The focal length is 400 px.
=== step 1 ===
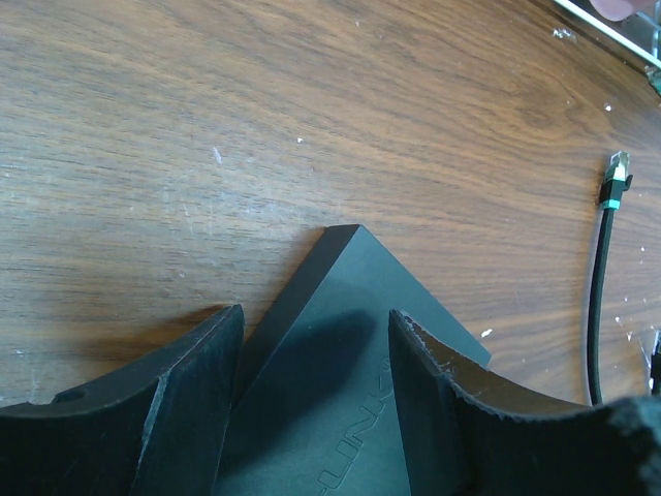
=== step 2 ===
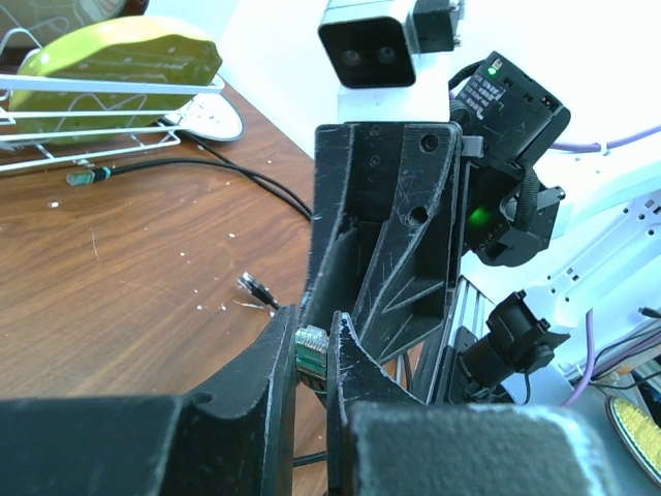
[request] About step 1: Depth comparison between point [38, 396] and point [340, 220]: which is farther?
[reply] point [340, 220]
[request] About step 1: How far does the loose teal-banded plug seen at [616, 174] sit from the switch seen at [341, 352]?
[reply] about 25.2 cm
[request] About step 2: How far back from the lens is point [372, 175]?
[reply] about 20.1 cm
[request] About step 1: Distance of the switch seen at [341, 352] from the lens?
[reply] about 15.3 cm
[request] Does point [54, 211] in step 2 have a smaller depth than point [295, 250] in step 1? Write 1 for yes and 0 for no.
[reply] 0
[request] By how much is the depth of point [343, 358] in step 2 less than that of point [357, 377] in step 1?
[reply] 6.1 cm
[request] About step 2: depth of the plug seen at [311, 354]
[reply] about 12.8 cm
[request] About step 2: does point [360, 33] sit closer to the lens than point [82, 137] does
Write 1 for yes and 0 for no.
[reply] 1
